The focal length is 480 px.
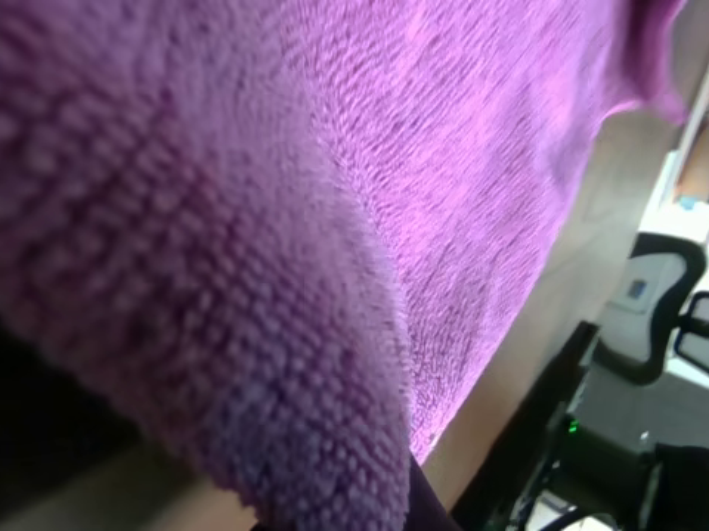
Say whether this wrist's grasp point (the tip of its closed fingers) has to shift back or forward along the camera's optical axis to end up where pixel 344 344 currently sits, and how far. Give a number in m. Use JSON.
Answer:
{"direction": "back", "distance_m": 0.021}

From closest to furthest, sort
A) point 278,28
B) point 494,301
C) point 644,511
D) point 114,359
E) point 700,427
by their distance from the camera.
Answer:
point 114,359, point 278,28, point 494,301, point 644,511, point 700,427

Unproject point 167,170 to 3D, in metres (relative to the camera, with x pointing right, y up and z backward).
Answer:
(-0.021, 0.011, -0.055)

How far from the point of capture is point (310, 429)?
67 millimetres

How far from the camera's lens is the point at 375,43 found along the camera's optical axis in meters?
0.094

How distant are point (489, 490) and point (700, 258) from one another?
1.638 m

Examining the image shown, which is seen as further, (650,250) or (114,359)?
(650,250)

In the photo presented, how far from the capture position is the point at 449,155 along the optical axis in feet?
0.410

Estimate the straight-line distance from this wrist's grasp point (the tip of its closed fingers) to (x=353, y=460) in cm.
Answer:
2.6

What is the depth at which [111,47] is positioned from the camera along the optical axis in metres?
0.049

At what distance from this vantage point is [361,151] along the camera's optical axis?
9.8 cm

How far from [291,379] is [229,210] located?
2.4 centimetres

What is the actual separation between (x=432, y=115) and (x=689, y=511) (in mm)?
348

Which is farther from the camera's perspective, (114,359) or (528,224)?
(528,224)

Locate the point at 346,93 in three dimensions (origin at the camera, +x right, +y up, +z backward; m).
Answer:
(-0.002, 0.033, -0.091)

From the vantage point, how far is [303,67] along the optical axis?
8.1 cm

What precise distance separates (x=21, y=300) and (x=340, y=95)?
63 mm

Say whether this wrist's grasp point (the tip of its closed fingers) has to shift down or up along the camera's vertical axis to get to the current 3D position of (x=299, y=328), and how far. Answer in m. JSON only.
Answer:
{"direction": "up", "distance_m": 0.025}

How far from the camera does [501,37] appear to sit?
127 mm

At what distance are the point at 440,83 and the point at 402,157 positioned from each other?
0.84 inches

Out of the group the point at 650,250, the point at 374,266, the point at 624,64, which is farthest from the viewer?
the point at 650,250

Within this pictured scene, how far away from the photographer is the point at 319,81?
0.085m

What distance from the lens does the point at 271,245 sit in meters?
0.066

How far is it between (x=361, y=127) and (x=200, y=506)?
78 mm

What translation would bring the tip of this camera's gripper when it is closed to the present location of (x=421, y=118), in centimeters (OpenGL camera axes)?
(1.6, 6.8, -1.6)

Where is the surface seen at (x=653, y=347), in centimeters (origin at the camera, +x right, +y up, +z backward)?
(101.2, -27.7, -160.8)

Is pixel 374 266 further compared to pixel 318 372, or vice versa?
pixel 374 266
